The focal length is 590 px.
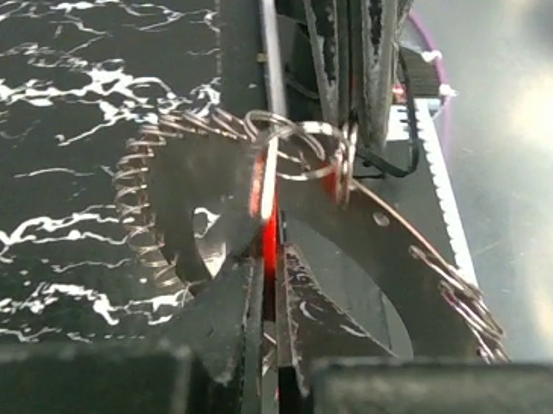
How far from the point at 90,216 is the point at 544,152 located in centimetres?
35.5

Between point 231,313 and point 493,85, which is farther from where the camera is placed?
point 493,85

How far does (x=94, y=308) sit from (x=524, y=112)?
37.5 cm

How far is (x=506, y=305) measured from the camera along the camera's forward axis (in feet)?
1.313

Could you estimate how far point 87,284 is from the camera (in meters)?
0.386

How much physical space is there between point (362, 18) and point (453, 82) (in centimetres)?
42.7

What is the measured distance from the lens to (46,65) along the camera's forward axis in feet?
1.582

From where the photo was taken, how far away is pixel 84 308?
37.8 centimetres

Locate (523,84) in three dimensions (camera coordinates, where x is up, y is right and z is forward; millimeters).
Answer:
(108, 217, 511)

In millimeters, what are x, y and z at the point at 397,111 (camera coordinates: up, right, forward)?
(78, 99, 481)

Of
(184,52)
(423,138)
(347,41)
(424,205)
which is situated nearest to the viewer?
(347,41)

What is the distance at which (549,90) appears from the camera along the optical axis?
510 mm

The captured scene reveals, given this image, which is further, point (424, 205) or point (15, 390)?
point (424, 205)

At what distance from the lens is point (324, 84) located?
4.68 inches

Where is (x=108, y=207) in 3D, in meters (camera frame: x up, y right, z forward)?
(0.000, -0.118, 0.417)

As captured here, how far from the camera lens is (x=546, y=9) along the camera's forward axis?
0.568 metres

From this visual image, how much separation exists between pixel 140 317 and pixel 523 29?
435 mm

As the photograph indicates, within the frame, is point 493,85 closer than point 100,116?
No

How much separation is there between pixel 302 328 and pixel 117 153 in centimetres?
37.7

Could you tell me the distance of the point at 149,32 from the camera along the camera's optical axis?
20.09 inches

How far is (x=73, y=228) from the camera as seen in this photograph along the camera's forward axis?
0.407 m

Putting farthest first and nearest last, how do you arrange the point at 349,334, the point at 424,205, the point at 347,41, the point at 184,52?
the point at 184,52, the point at 424,205, the point at 347,41, the point at 349,334

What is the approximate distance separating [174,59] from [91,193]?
0.144 metres
